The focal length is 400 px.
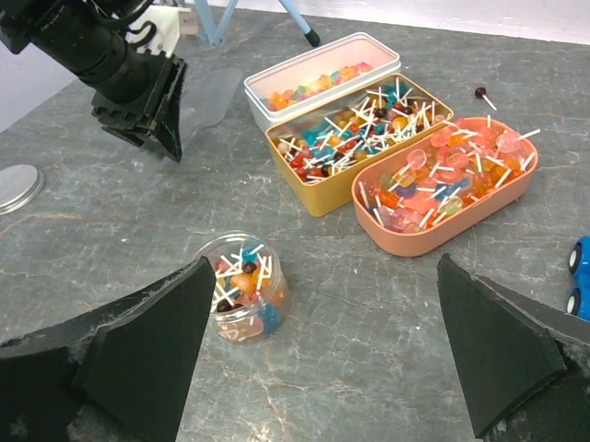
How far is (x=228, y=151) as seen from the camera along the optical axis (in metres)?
0.536

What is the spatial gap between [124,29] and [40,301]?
29.1 cm

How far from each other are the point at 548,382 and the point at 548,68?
59.6 cm

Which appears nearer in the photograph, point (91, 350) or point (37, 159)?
point (91, 350)

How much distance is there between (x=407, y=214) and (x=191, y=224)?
24.3cm

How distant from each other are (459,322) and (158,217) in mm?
421

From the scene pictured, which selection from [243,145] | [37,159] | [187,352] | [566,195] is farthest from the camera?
[37,159]

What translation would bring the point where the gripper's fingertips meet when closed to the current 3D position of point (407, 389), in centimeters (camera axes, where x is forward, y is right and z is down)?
(15.7, 7.7, 11.6)

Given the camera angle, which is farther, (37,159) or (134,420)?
(37,159)

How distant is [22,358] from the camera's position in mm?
62

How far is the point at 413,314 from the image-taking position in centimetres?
34.3

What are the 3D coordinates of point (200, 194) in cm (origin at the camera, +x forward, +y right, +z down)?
(49.3, -11.3, -3.2)

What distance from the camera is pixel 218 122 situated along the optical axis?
580 mm

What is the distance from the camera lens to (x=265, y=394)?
328mm

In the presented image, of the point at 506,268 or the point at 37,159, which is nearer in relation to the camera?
the point at 506,268

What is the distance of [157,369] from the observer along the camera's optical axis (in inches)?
4.10

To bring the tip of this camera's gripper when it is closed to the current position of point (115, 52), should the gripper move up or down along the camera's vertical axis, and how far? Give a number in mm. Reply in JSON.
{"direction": "up", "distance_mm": 175}

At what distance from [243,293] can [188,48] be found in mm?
573

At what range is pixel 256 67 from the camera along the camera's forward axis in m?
0.661

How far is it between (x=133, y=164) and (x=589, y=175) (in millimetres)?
555

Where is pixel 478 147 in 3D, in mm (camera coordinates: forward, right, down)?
(401, 192, -77)

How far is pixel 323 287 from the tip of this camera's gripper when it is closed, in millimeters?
235

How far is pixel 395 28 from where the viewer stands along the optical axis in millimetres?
664

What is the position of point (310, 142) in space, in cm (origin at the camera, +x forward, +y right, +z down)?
(49.5, 2.0, -9.8)

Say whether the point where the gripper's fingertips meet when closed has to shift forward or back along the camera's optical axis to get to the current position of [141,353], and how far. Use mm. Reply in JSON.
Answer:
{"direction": "back", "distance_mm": 54}

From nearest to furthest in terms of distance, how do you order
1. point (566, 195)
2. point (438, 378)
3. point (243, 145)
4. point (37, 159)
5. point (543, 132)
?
point (438, 378) < point (566, 195) < point (543, 132) < point (243, 145) < point (37, 159)

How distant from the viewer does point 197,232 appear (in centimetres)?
45.5
